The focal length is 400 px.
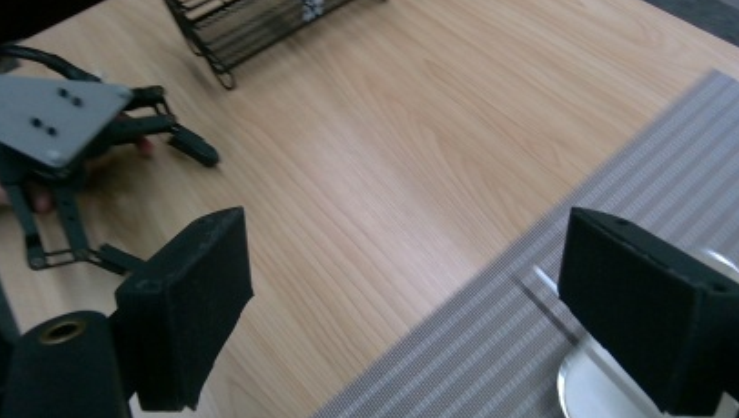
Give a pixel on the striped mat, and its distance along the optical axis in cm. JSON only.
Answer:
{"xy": [494, 349], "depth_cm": 25.2}

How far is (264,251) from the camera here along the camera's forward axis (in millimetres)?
293

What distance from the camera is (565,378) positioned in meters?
0.233

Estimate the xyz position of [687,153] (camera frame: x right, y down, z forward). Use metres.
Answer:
(0.247, -0.043, 0.306)

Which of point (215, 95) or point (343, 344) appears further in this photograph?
point (215, 95)

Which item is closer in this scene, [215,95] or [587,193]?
[587,193]

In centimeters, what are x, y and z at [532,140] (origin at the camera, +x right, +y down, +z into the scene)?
(13.2, -5.6, 32.1)

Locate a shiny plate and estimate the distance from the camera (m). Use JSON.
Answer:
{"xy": [601, 388], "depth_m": 0.236}

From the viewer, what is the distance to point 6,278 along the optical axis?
0.299 m

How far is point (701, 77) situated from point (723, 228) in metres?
0.146

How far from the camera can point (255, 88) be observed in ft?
1.207

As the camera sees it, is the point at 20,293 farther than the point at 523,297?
Yes

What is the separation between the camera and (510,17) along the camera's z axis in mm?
388

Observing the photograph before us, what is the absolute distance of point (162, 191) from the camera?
0.324 meters

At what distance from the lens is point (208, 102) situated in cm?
36.4

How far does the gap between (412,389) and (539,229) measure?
0.143 m

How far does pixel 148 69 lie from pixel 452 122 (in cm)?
30.3

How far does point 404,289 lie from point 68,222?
224 millimetres

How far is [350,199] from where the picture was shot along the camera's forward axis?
30.8cm
